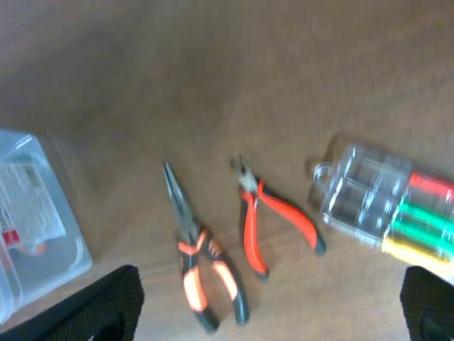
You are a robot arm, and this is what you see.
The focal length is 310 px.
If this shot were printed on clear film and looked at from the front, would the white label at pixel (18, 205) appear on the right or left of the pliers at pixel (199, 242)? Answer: left
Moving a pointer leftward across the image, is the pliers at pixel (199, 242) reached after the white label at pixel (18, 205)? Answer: no
